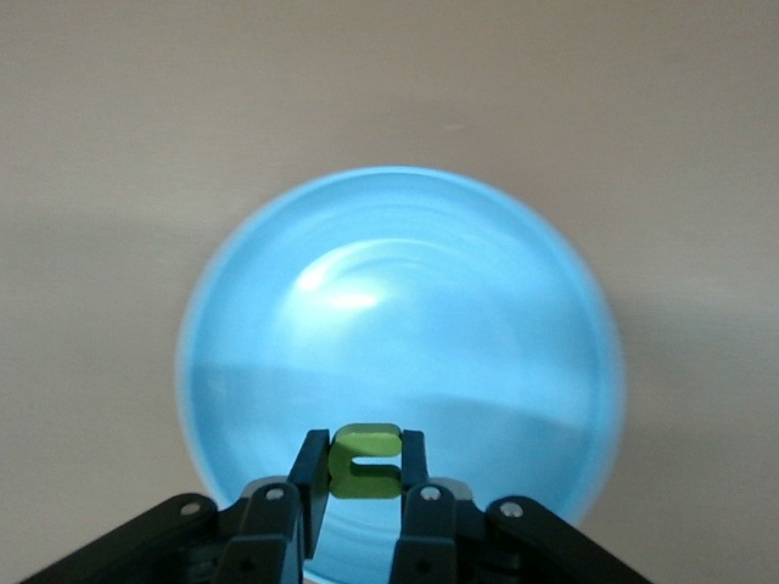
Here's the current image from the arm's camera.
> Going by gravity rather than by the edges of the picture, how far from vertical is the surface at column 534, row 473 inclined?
56°
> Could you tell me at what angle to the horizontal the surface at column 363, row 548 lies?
28°
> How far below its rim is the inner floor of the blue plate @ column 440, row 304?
2.2 cm
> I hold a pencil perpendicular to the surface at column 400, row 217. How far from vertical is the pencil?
24°
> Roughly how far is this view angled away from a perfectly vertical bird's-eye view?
6°
